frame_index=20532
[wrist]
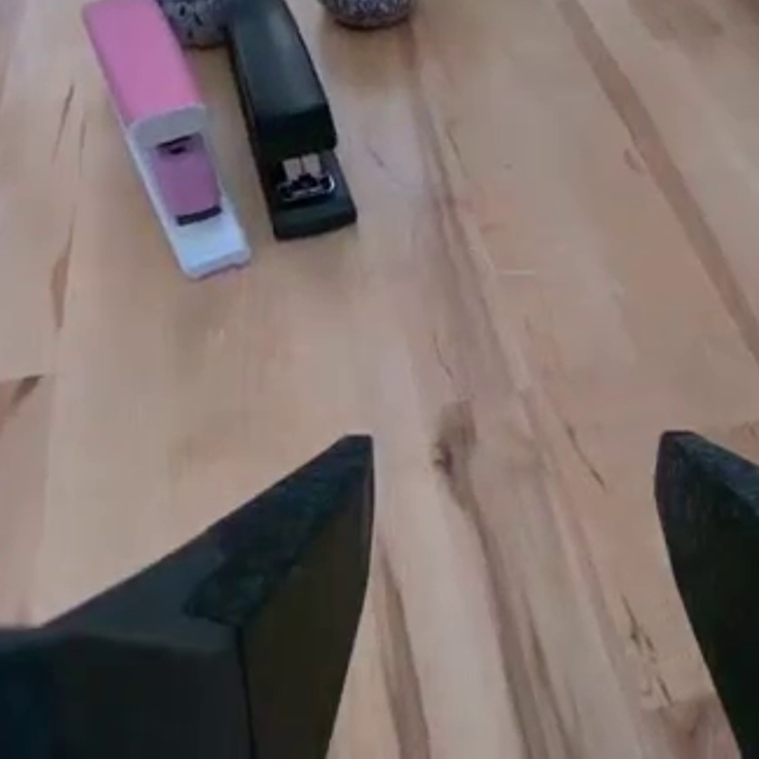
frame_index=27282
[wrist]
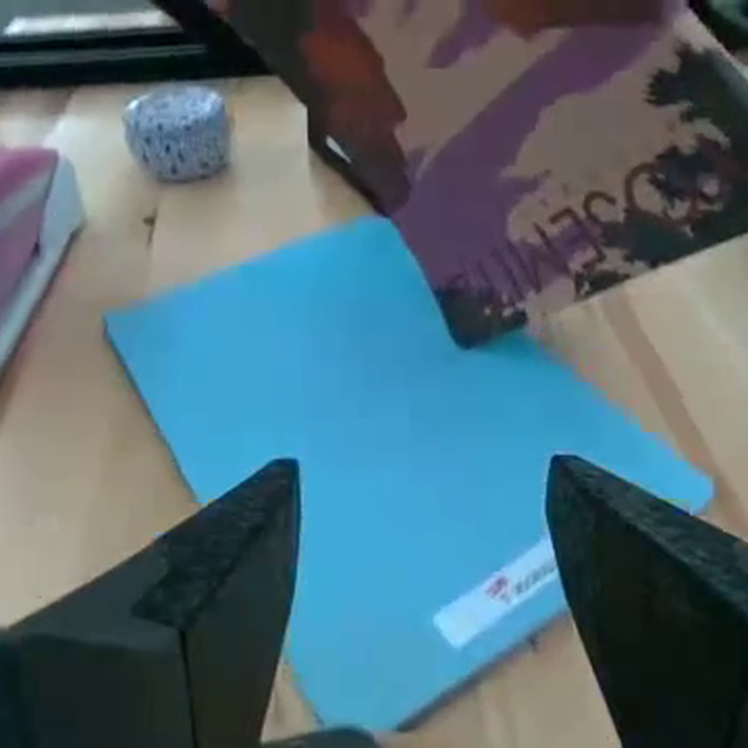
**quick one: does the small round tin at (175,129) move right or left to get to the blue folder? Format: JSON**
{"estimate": "right"}

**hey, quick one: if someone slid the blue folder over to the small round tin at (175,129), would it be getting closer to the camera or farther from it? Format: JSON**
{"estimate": "farther"}

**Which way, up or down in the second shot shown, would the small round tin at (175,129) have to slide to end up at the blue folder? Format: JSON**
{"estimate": "down"}

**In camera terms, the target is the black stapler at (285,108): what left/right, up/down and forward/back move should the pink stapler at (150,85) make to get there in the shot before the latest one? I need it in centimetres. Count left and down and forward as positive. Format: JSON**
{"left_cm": -4.5, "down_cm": 0.3, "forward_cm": 1.8}

